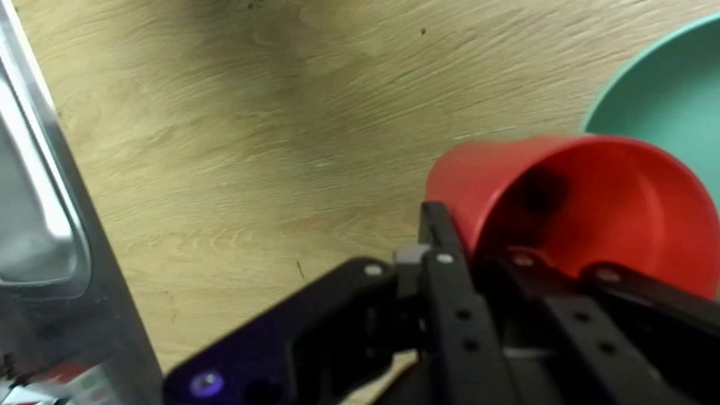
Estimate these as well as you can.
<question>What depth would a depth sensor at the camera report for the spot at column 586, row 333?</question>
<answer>9 centimetres</answer>
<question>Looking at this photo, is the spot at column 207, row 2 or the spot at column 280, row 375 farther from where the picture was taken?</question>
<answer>The spot at column 207, row 2</answer>
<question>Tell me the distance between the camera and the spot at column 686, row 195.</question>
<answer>16 centimetres</answer>
